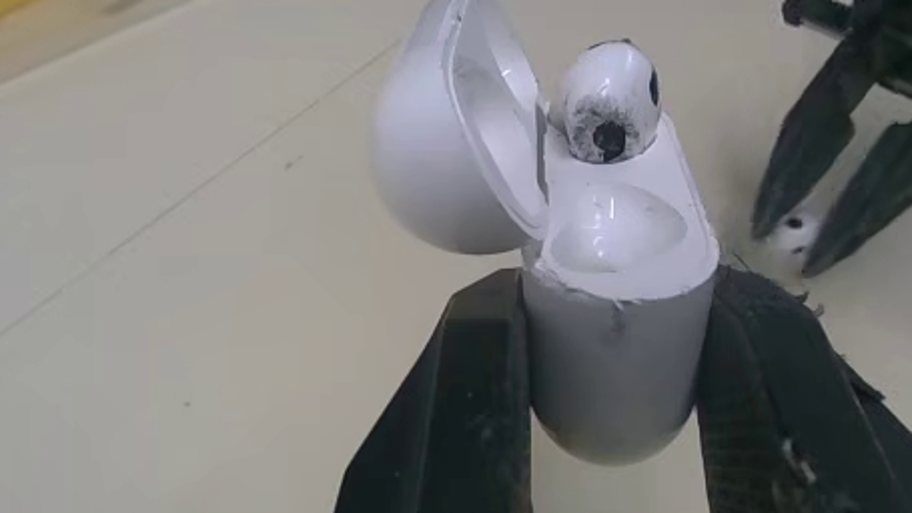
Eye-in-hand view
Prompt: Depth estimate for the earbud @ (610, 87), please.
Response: 3.4 in

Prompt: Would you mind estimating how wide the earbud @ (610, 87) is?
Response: 0.4 in

